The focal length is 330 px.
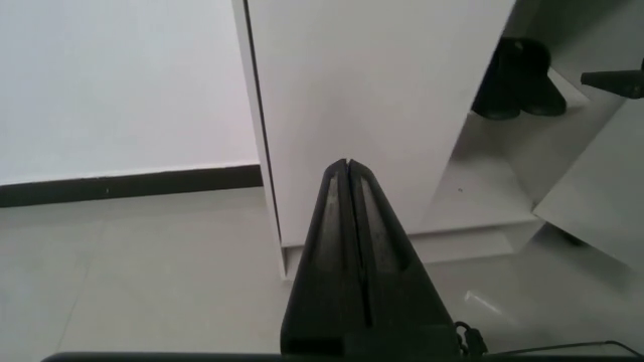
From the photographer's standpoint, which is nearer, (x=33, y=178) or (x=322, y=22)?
(x=322, y=22)

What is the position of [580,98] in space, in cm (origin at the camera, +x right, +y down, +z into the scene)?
(32.7, -10.9, 41.3)

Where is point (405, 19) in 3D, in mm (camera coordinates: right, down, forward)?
(63, -125, 248)

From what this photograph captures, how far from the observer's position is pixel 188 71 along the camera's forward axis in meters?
0.486

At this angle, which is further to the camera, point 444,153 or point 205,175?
point 205,175

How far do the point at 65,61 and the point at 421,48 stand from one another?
481 millimetres

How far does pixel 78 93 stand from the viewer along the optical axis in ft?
1.601

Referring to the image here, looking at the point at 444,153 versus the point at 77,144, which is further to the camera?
the point at 77,144

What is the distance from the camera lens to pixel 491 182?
21.38 inches

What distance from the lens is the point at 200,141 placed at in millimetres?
573

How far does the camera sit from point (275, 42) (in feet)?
0.806

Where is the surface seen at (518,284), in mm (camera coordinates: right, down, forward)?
(337, 171, 558)

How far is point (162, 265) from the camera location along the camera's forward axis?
1.843 feet

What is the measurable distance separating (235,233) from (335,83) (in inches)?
15.76

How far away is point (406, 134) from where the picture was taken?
334 millimetres

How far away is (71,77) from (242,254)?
0.370 m

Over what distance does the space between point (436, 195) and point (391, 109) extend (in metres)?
0.264

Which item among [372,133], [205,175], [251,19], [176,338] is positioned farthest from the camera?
[205,175]

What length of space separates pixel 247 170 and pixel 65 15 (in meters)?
0.335

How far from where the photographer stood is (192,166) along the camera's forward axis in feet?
1.988

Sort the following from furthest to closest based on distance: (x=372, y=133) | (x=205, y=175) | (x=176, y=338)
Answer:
1. (x=205, y=175)
2. (x=176, y=338)
3. (x=372, y=133)

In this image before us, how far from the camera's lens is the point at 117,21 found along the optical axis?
43.0 centimetres

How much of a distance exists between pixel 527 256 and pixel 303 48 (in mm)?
561
